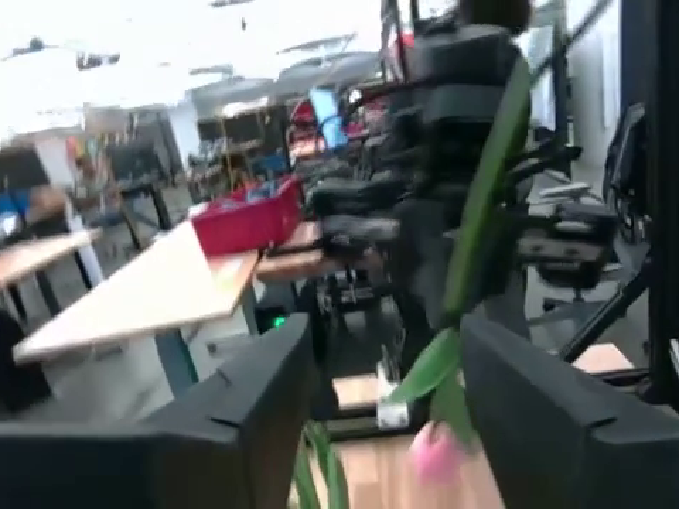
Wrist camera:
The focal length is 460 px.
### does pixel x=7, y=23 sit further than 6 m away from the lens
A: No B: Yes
A

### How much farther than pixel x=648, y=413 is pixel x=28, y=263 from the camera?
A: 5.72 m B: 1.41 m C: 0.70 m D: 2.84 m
D

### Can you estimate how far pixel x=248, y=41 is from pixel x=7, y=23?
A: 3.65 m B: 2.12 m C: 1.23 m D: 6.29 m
B

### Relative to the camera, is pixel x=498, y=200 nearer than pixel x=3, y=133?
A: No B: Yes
B

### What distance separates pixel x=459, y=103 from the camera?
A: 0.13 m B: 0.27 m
B

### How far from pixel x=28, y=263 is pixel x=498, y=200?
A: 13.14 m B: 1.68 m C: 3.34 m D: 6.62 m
C

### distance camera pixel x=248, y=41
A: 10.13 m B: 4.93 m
B

